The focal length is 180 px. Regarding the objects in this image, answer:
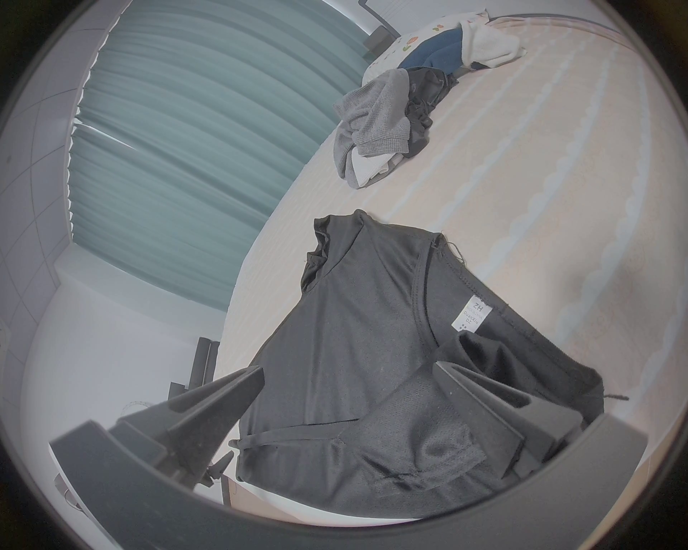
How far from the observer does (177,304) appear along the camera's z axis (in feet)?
6.388

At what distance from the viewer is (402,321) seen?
7.00 inches

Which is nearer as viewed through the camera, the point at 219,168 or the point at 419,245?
the point at 419,245

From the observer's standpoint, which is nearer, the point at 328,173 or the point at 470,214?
the point at 470,214

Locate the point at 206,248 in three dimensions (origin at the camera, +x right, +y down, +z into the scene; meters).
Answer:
(-1.439, -0.279, 1.670)

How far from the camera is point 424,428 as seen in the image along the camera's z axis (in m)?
0.103

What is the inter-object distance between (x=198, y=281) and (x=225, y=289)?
1.176ft

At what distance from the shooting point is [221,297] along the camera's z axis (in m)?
2.209

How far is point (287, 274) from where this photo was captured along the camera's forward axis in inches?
19.46

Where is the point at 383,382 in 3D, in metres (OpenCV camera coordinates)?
(0.039, 0.106, 0.165)

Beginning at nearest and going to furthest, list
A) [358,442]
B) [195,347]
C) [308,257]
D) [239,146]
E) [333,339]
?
1. [358,442]
2. [333,339]
3. [308,257]
4. [239,146]
5. [195,347]

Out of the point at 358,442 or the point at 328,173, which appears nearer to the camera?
the point at 358,442

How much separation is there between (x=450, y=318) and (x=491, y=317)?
0.115ft

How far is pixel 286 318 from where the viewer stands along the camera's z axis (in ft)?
1.247

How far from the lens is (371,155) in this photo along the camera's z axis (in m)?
0.281

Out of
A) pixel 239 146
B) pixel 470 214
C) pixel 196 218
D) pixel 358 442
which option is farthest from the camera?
pixel 196 218

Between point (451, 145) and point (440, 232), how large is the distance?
158 millimetres

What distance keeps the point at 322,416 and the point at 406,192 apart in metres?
0.327

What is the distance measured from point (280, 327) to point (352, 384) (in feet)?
0.804

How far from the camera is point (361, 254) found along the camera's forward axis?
270mm

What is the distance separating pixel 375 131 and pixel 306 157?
131.1cm

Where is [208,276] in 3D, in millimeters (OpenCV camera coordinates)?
(-1615, 16, 1920)

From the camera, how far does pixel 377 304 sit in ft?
0.698
